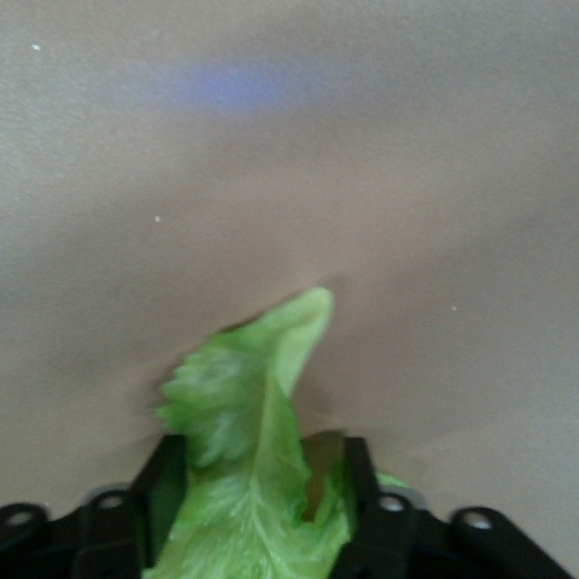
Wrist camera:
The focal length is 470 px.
How far are the gripper fingertips from the lettuce leaf? ~1.0 inches
